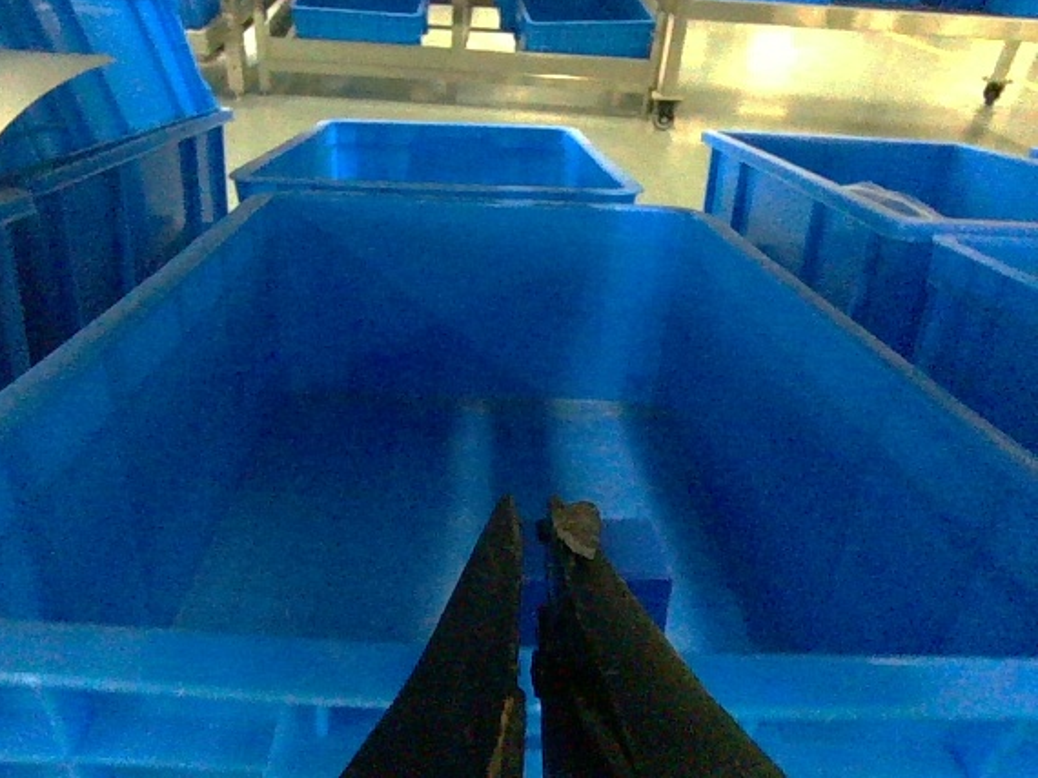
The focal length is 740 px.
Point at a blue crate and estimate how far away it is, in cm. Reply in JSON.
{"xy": [385, 166], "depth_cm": 94.1}
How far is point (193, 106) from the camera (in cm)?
82.0
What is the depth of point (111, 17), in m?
0.681
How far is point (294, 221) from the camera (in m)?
0.513
